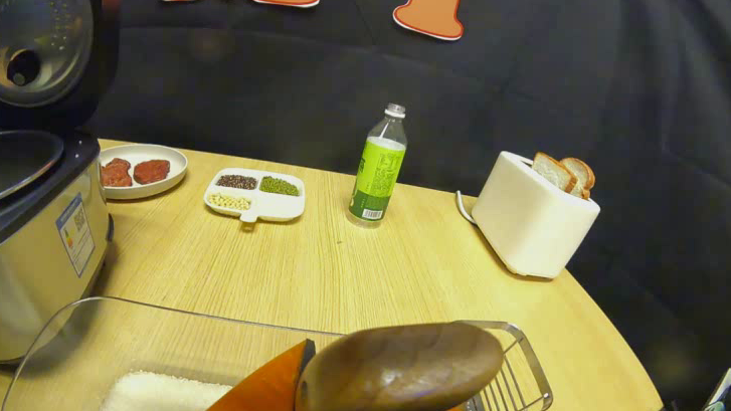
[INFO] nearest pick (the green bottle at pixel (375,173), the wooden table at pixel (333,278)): wooden table
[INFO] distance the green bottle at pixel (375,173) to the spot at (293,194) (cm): 15.0
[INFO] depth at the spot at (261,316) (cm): 28.6
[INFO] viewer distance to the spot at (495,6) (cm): 55.6
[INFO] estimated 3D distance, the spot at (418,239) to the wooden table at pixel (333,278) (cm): 18.7
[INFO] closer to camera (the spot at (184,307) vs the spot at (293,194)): spot at (184,307)
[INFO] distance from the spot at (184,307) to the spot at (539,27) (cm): 91.4
